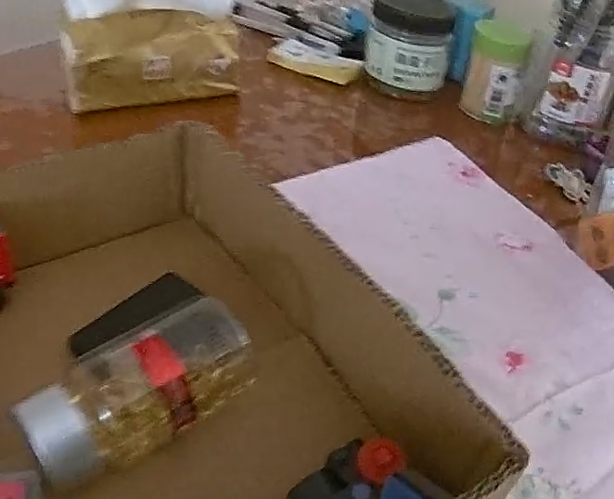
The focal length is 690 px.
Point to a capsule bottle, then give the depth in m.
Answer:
(144, 401), 0.238 m

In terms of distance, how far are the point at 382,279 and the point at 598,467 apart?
0.16 m

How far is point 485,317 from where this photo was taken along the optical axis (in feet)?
1.25

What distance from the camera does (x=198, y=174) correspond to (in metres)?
0.37

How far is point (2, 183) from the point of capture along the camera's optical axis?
0.31 m

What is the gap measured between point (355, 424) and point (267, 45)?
425 mm

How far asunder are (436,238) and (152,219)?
0.17 metres

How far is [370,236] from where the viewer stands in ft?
1.37

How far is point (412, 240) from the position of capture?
0.42 metres

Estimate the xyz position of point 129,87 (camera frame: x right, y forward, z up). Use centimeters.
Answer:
(-12.8, 49.2, 12.2)

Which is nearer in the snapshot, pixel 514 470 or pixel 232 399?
pixel 514 470

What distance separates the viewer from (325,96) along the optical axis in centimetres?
55.6

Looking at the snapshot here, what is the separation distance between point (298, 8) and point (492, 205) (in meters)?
0.32

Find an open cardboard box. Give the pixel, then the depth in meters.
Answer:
[236,183], 0.339 meters

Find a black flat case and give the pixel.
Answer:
(139, 313)

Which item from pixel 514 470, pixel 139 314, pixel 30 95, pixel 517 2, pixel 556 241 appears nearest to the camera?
pixel 514 470

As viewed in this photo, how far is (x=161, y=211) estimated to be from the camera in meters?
0.38

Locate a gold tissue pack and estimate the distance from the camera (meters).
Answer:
(148, 62), 0.487 meters

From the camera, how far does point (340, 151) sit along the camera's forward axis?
492mm

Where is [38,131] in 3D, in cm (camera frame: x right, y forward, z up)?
(-19.2, 47.3, 8.9)

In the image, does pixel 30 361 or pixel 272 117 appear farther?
pixel 272 117
